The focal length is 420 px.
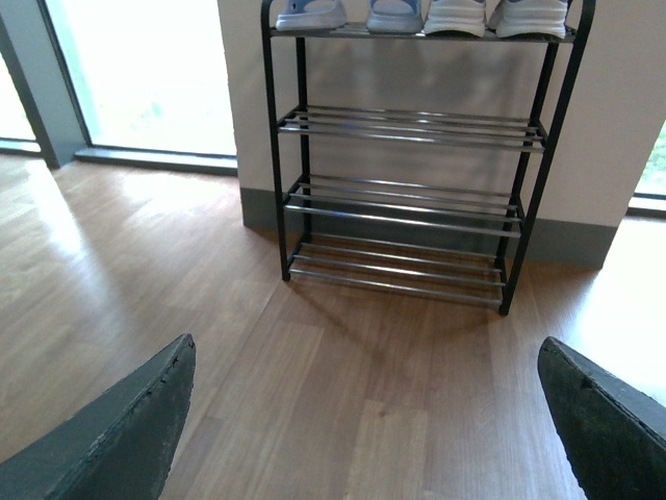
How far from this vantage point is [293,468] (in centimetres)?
61.1

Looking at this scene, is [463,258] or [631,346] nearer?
[631,346]

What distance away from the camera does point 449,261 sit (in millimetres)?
1068

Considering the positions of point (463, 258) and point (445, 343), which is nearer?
point (445, 343)

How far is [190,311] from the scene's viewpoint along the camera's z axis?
0.888 metres

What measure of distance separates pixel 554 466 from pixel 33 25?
6.163 ft

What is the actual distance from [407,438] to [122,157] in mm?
1461

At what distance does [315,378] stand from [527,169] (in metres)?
0.667

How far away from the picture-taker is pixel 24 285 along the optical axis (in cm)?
96.5

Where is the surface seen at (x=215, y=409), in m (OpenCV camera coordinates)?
(-0.196, 0.259, 0.690)

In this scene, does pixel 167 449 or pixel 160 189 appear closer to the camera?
pixel 167 449

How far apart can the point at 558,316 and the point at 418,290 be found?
0.974ft

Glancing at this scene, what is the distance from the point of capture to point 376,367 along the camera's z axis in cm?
76.7

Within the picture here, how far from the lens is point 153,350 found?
80.3cm

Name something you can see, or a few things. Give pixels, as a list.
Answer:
- grey skirting board (259, 208)
- shoe rack (406, 155)

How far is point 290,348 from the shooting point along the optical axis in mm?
804

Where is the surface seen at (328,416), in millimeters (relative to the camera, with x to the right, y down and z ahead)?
(-8, 266, 683)

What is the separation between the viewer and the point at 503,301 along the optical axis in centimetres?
88.5
